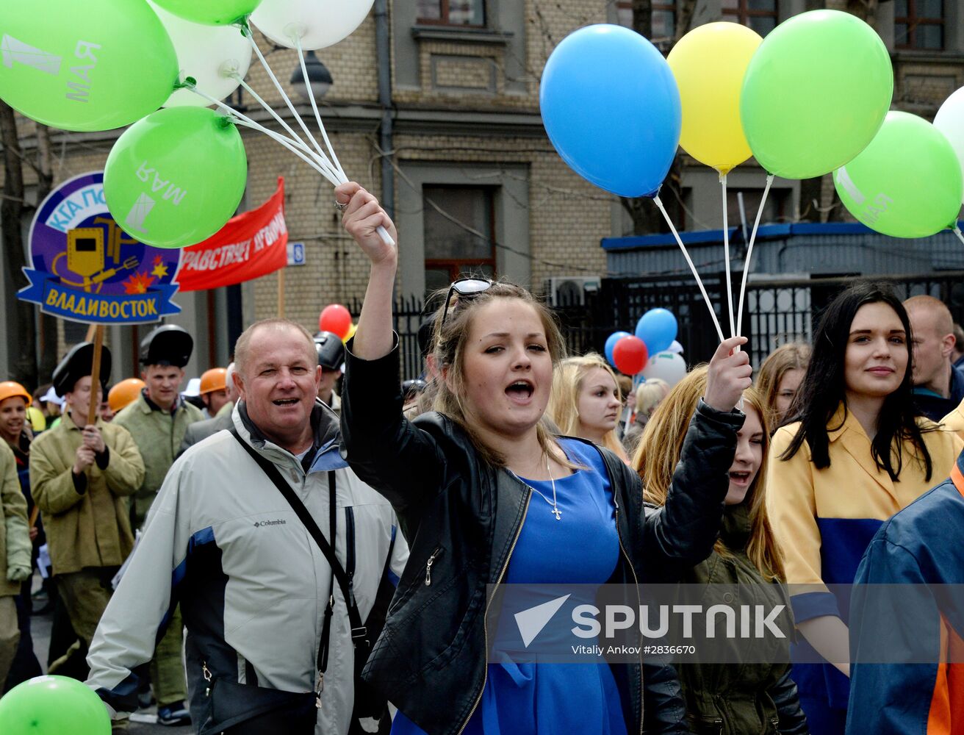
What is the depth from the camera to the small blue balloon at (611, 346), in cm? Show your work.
Edges: (625, 331), (608, 362)
True size across the line of sight ≈ 32.4 cm
Apparent size = √((625 − 608)² + (362 − 331)²) = 35 px
Focal length ≈ 1210 px
Depth = focal length × true size ÷ apparent size = 1210 × 32.4 ÷ 35 = 1120.1 cm
